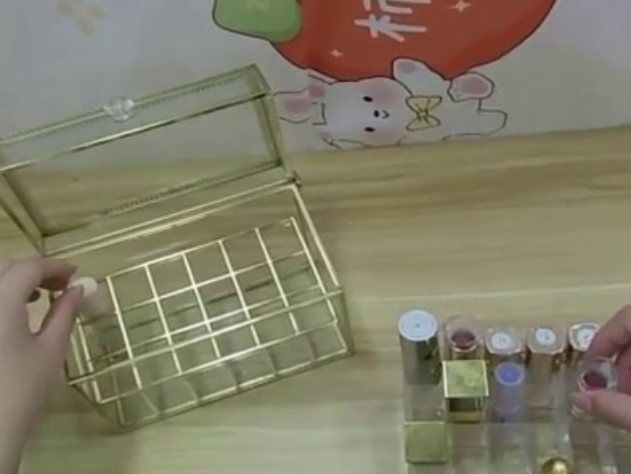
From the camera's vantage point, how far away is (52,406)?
1.902ft

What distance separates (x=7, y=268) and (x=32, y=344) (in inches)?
2.07

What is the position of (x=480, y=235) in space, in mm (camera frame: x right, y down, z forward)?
(137, -2, 625)

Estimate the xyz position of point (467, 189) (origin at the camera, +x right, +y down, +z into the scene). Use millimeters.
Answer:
(134, -47, 659)

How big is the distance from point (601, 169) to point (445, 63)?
0.571 feet

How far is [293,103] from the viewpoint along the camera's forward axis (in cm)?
64.6

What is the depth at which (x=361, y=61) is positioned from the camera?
60.8 cm

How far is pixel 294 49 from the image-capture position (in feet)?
1.917

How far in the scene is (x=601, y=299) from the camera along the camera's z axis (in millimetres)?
550

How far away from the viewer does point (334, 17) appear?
1.922 feet

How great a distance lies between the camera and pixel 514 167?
2.176 ft

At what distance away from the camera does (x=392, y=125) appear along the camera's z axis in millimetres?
672

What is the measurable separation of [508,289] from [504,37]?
0.214 m

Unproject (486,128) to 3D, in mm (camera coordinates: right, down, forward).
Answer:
(155, -110, 678)

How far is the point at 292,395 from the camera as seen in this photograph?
555 mm
